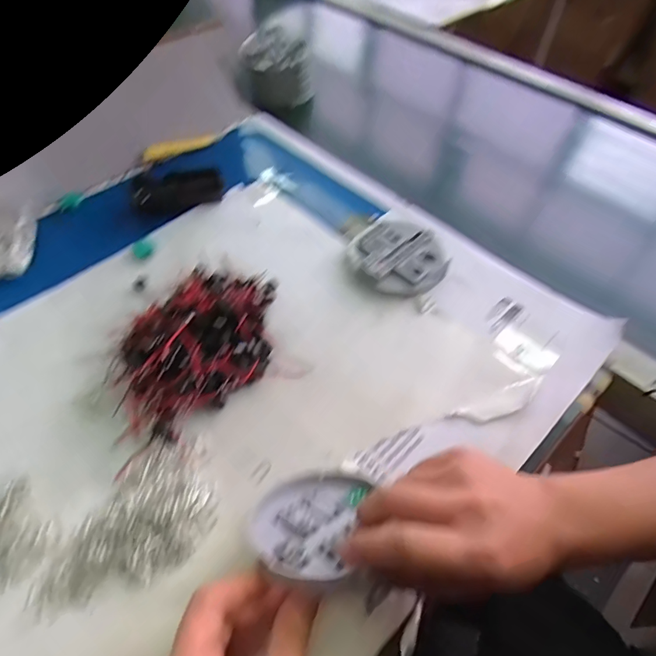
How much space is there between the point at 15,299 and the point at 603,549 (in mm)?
556

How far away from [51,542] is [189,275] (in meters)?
0.264

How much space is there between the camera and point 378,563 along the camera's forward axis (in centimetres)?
23.9

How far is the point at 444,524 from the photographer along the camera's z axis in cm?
24.0

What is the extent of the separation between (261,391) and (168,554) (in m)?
0.144

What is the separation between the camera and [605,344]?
43.0cm

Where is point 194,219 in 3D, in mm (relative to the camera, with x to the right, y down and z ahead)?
(-157, -128, 520)

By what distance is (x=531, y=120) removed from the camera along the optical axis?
0.858 m

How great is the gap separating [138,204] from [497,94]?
706 mm

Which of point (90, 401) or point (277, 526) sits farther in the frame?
point (90, 401)

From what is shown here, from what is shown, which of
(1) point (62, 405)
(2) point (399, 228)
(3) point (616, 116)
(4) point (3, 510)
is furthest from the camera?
(3) point (616, 116)

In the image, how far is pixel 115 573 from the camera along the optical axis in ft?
1.021

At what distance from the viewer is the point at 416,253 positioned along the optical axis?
470 mm

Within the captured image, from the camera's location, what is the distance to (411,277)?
454 millimetres

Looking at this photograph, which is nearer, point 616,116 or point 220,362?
point 220,362

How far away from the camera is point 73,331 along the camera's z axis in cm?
41.9

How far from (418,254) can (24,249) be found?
423 mm

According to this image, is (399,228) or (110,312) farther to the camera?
(399,228)

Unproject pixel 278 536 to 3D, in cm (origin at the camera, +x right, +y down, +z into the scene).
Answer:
(-3.3, 14.0, 29.6)

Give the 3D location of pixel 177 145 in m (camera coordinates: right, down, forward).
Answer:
(-0.202, -0.245, 0.591)

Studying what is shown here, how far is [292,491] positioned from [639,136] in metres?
0.722

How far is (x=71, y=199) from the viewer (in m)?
0.542

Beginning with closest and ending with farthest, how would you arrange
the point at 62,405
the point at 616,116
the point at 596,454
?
the point at 62,405
the point at 596,454
the point at 616,116
